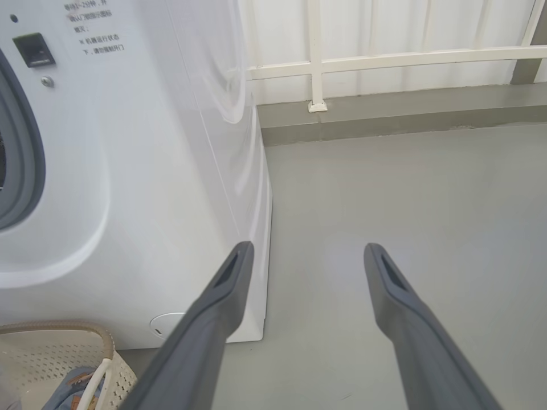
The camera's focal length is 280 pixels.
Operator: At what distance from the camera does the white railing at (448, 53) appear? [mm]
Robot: 848 mm from the camera.
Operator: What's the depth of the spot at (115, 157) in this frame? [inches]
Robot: Maybe 9.5 in.
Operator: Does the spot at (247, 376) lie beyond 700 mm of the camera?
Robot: No.
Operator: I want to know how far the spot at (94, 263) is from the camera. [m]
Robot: Roughly 0.333 m from the viewpoint.
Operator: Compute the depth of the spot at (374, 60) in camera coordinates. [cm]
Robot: Depth: 87.5 cm.
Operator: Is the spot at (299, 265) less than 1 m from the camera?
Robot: Yes.
